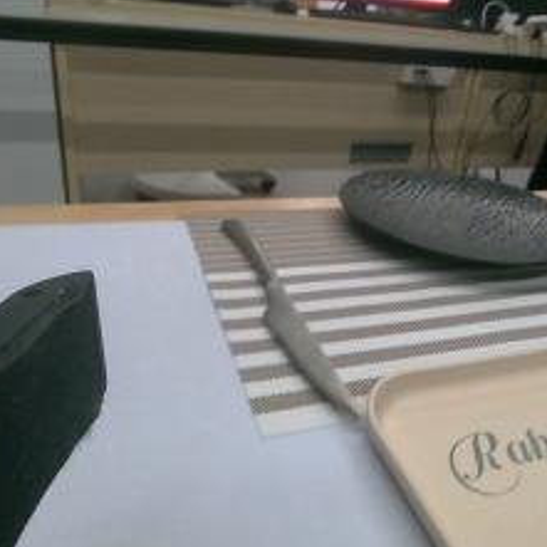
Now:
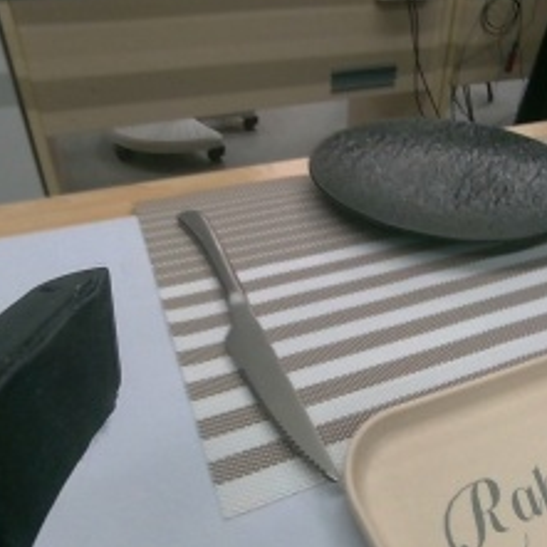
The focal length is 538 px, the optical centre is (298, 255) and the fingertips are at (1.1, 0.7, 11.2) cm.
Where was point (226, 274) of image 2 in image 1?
[265, 269]
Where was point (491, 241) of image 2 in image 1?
[497, 265]
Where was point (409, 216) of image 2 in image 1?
[426, 241]
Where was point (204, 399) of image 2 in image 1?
[244, 355]
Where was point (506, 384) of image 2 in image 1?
[506, 368]
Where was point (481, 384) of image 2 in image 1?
[484, 364]
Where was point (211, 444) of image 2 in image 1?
[251, 386]
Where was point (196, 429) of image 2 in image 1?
[238, 375]
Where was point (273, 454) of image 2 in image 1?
[305, 398]
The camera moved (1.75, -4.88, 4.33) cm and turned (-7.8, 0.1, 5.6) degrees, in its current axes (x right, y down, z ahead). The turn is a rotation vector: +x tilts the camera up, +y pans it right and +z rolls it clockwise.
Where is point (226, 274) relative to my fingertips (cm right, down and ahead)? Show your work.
In image 1: (265, 269)
Lens distortion: small
Corrected for the turn = (265, 269) rotated by (7.8, -0.1, -5.6) degrees = (262, 199)
Shift in y = 199 − 274 = -75 px
Pixels from centre = 199 − 255 = -56 px
Depth = (focal length × move down − pixels from centre × move ahead) / shift = (538 × (-4.88) − (-56) × 4.33) / (-75) = (-2625.44 − (-242.48)) / (-75) = -2382.96 / (-75) = 31.8 cm
Right of the camera = (x − centre x) × depth / focal length = (226 − 298) × 31.8 / 538 = -4.3 cm
Down from the camera = (y − centre y) × depth / focal length = (274 − 255) × 31.8 / 538 = 1.1 cm
From the fingertips = (right, down, depth) − fingertips = (-4.3, 1.1, 31.8) − (1.1, 0.7, 11.2) = (-5.4, 0.4, 20.6) cm
If I closed now, would that point be between the fingertips? no
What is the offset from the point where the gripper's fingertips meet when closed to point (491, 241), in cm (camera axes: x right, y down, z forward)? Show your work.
In image 1: (497, 265)
Lens distortion: small
Corrected for the turn = (497, 265) rotated by (7.8, -0.1, -5.6) degrees = (494, 172)
Shift in y = 172 − 241 = -69 px
Pixels from centre = 172 − 255 = -83 px
Depth = (focal length × move down − pixels from centre × move ahead) / shift = (538 × (-4.88) − (-83) × 4.33) / (-69) = (-2625.44 − (-359.39)) / (-69) = -2266.05 / (-69) = 32.8 cm
Right of the camera = (x − centre x) × depth / focal length = (491 − 298) × 32.8 / 538 = 11.8 cm
Down from the camera = (y − centre y) × depth / focal length = (241 − 255) × 32.8 / 538 = -0.9 cm
From the fingertips = (right, down, depth) − fingertips = (11.8, -0.9, 32.8) − (1.1, 0.7, 11.2) = (10.7, -1.6, 21.6) cm
If I closed now, would that point be between the fingertips? no
